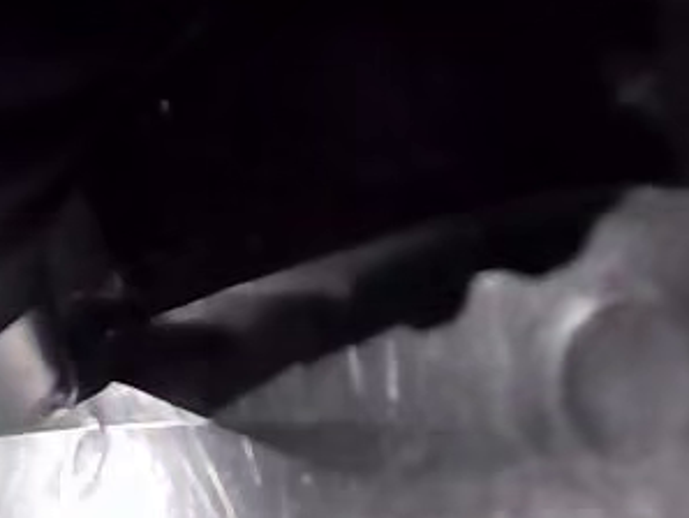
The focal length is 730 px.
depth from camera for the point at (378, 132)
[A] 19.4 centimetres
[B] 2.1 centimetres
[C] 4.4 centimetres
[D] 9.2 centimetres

[D] 9.2 centimetres

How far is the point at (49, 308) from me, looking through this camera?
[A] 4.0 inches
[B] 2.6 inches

[A] 4.0 inches

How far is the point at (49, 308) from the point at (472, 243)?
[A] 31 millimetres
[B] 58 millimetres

[B] 58 millimetres

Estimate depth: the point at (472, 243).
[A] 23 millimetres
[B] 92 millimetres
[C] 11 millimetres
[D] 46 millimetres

[B] 92 millimetres

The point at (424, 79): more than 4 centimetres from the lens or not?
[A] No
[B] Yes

[B] Yes

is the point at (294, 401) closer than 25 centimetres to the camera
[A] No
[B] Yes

[B] Yes

